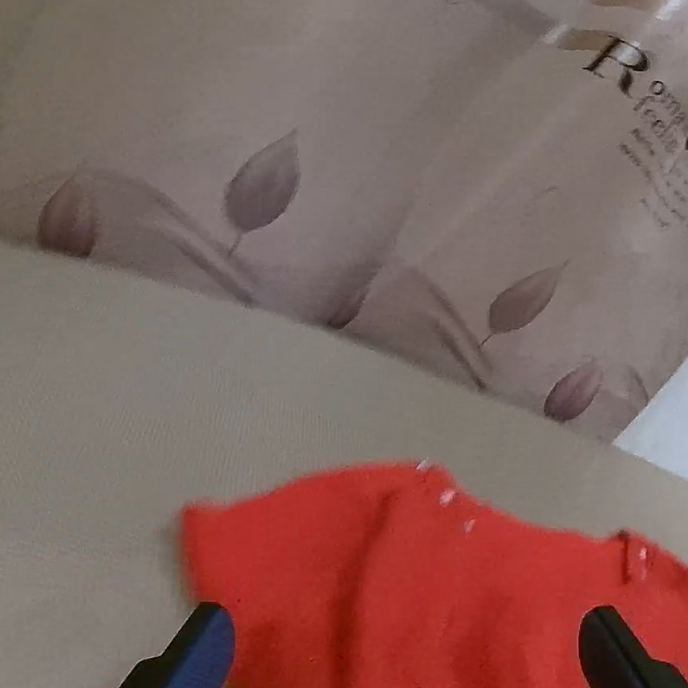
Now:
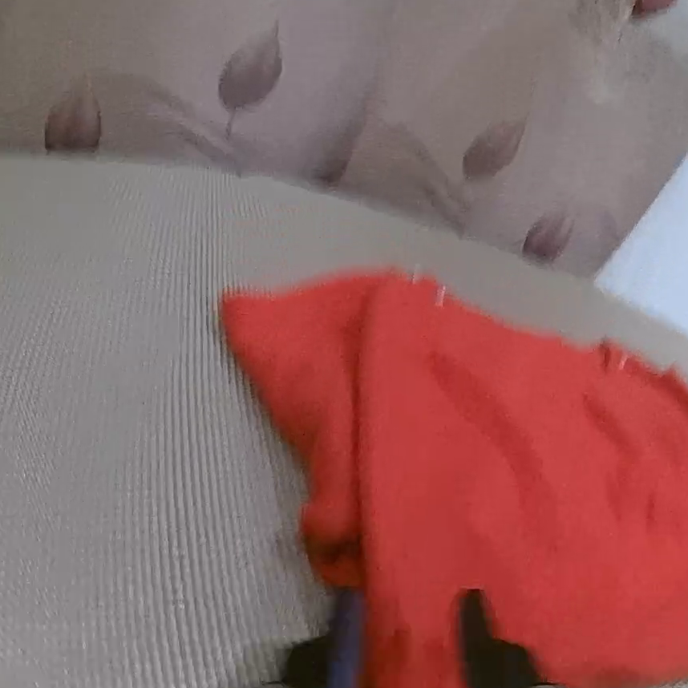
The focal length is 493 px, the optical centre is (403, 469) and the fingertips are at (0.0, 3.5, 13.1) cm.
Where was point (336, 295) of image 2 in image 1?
[324, 499]
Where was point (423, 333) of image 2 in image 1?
[422, 551]
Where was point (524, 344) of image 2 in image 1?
[537, 549]
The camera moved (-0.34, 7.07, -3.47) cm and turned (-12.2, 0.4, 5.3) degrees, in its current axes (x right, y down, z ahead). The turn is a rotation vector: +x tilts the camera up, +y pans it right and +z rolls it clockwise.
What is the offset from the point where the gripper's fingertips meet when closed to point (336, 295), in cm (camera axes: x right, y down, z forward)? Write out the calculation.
Match in image 1: (324, 499)
Lens distortion: too large to triangulate
Depth by eye ~ 26.0 cm
Right of the camera ~ -3.7 cm
Down from the camera ~ -9.7 cm
Offset = (right, down, depth) - fingertips = (-3.7, -9.7, 26.0) - (0.0, 3.5, 13.1) = (-3.7, -13.2, 12.9) cm
Would closing now pinch that exact spot? no
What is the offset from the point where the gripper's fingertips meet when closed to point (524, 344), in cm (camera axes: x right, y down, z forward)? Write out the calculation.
Match in image 1: (537, 549)
Lens distortion: too large to triangulate
Depth by eye ~ 31.9 cm
Right of the camera ~ 8.2 cm
Down from the camera ~ -8.5 cm
Offset = (right, down, depth) - fingertips = (8.2, -8.5, 31.9) - (0.0, 3.5, 13.1) = (8.2, -12.0, 18.8) cm
Would closing now pinch that exact spot? no
